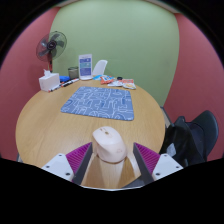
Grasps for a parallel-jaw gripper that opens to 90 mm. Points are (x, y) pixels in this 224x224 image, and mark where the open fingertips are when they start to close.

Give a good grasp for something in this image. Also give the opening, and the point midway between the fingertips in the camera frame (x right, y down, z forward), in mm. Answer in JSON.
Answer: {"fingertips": [[93, 145], [125, 143]], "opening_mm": 85, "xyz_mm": [-7, 87, 217]}

